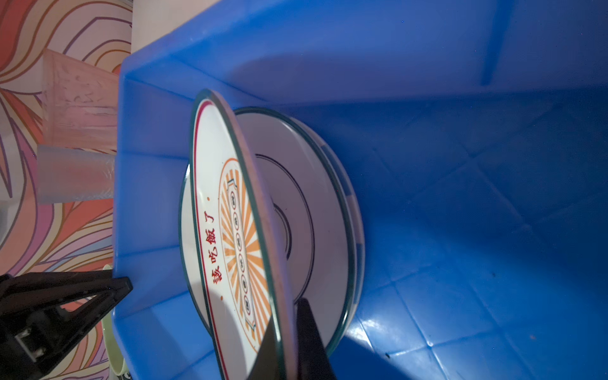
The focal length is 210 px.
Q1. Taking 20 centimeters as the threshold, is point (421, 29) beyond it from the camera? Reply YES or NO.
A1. NO

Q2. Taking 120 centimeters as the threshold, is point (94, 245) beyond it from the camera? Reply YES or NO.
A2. NO

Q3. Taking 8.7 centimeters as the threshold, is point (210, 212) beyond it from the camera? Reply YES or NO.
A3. YES

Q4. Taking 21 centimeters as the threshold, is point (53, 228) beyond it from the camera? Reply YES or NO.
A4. YES

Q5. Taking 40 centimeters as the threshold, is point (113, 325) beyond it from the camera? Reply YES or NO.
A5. NO

